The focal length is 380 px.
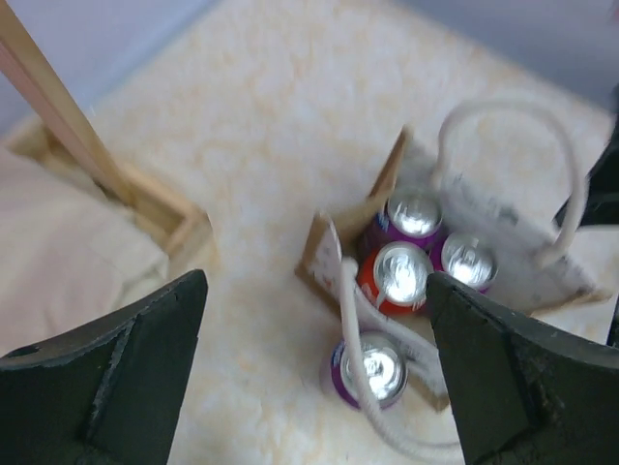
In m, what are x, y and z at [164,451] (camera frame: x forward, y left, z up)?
(0.111, 0.044, -0.065)

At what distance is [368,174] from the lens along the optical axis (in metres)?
0.503

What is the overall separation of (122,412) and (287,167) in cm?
42.6

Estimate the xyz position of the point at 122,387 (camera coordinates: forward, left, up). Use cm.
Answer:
(8.6, 4.4, -3.6)

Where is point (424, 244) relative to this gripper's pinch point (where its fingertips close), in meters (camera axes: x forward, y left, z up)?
(0.201, -0.101, 0.009)

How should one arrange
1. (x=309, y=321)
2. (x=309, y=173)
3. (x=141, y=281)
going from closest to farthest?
(x=141, y=281), (x=309, y=321), (x=309, y=173)

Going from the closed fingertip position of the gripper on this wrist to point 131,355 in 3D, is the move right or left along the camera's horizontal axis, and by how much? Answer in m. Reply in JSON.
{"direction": "left", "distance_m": 0.045}

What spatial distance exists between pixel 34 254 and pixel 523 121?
2.131ft

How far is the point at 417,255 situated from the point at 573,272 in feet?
0.412

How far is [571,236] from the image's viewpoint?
0.968ft

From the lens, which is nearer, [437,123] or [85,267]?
[85,267]

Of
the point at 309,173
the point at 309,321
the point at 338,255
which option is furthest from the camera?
the point at 309,173

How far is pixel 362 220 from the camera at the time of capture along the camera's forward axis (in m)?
0.343

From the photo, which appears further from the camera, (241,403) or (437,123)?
(437,123)

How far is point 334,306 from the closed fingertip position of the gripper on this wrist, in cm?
28.7

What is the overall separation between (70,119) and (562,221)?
1.327ft

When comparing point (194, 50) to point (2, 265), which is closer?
point (2, 265)

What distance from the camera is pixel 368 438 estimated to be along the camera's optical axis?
0.382 m

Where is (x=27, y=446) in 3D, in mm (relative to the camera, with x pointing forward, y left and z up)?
(63, 48, -36)

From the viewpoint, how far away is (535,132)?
56.7cm

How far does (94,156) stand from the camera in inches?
13.61

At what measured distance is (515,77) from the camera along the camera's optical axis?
610 mm

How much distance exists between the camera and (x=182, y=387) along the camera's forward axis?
0.125 m

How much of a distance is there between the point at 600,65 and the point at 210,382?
2.449ft

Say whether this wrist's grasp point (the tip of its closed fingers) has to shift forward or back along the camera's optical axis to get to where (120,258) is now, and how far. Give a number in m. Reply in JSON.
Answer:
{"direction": "forward", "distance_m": 0.171}

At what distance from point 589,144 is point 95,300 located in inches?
26.83

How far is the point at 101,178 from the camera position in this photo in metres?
0.393
